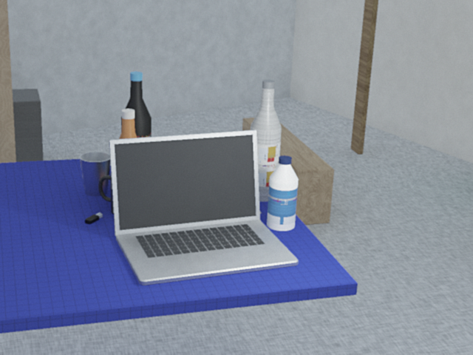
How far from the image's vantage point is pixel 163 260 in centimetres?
169.3

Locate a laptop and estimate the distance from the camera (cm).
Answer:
[191, 207], 185.6 cm

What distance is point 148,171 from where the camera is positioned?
1813mm

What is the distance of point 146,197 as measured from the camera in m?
1.818

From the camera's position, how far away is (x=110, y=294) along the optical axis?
5.159ft

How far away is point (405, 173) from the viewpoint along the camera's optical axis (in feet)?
14.970

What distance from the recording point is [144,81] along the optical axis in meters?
5.251

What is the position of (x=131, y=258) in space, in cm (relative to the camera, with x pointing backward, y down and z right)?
(-169.6, 16.8, -21.9)

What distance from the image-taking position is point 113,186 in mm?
1790

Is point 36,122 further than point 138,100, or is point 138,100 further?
point 36,122

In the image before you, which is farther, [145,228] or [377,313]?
[377,313]

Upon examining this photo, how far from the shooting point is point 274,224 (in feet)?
6.202

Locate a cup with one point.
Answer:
[94, 171]

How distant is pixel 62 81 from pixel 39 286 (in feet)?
11.399

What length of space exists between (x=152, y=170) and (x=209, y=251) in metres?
0.229

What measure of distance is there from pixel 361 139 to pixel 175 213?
3104 millimetres

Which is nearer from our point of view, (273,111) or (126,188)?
(126,188)

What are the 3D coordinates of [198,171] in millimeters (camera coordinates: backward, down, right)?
(-1853, -14, -86)

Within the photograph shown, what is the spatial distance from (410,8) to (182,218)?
3505mm
